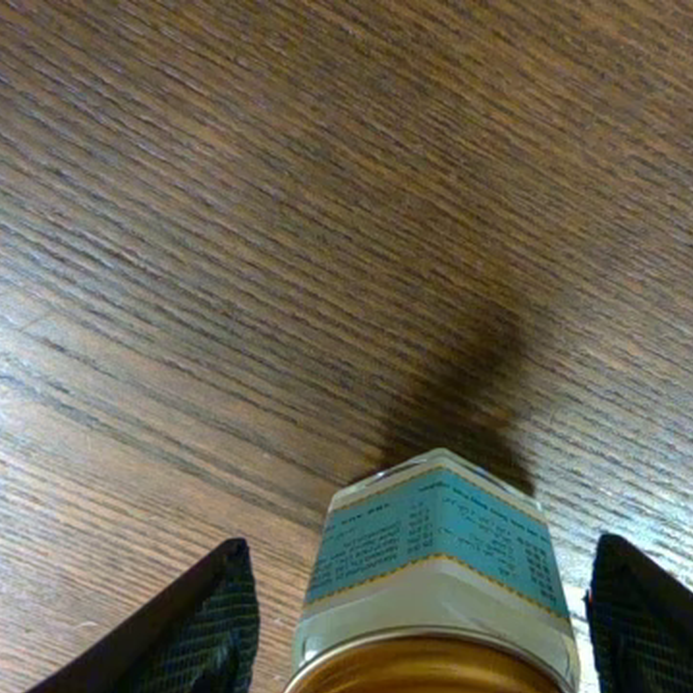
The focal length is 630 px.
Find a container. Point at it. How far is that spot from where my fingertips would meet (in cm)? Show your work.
Where the fingertips would meet: pixel (421, 571), depth ≈ 9.5 cm
Container: pixel (437, 610), depth ≈ 7.7 cm
Forward = object depth - fingertip depth = 7.7 - 9.5 = -1.8 cm
Right of the fingertips ≈ 0.2 cm
Down from the fingertips ≈ -0.2 cm
Straight-line distance = √(forward² + right² + down²) = √((-1.8)² + 0.2² + (-0.2)²) = 1.8 cm
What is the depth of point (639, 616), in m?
0.074
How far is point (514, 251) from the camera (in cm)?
10.1
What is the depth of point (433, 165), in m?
0.097
